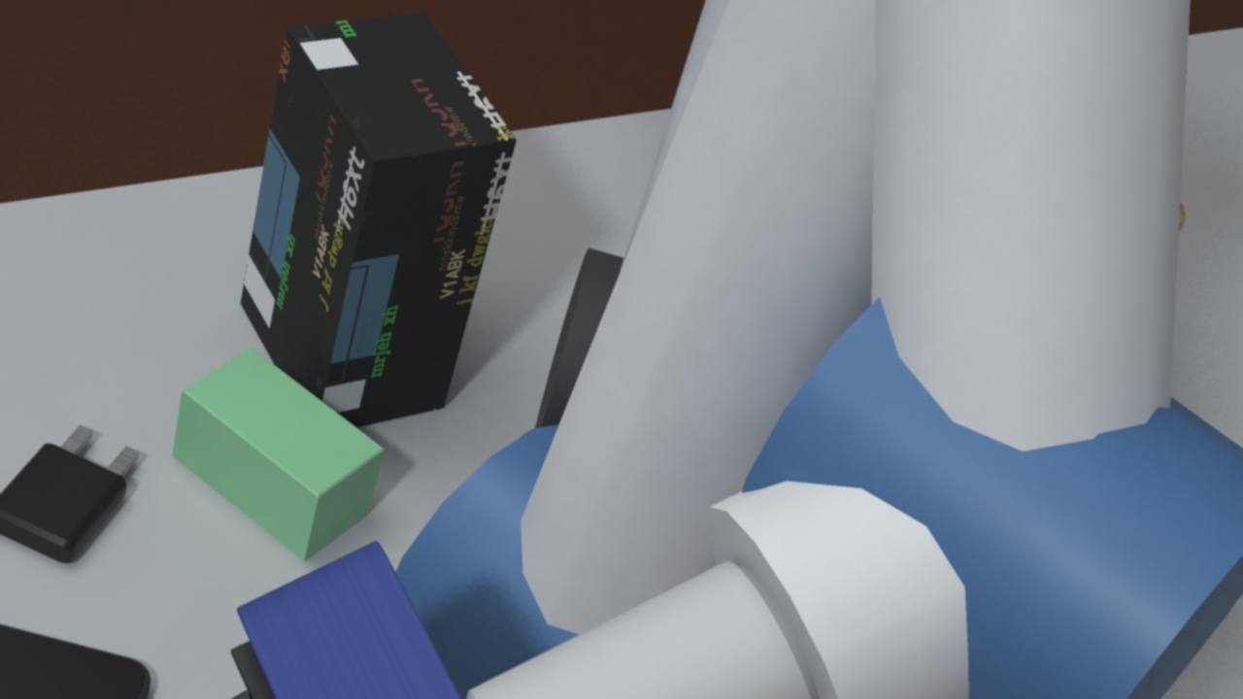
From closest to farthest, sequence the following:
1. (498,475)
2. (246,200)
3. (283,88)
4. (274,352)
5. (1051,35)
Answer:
(1051,35)
(498,475)
(283,88)
(274,352)
(246,200)

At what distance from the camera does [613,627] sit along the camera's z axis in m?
0.514

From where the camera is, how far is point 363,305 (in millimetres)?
874

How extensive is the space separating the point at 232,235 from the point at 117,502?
0.611 feet

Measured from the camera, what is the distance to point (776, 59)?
1.736 feet

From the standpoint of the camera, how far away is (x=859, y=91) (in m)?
0.522

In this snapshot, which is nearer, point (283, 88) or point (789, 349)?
point (789, 349)

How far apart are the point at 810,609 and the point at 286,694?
0.131 meters

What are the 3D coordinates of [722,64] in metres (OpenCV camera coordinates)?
(0.026, -0.075, 0.549)

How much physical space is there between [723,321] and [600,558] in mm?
99

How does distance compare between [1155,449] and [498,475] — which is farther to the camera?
[498,475]

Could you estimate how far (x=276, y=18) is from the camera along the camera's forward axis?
2.344 metres

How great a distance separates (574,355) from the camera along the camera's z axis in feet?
2.611

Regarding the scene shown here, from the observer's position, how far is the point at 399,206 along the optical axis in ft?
2.762

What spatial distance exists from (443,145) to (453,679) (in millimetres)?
247

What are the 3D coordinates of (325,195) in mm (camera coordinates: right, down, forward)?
(-122, -64, 862)

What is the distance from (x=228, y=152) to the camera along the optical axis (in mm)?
2158
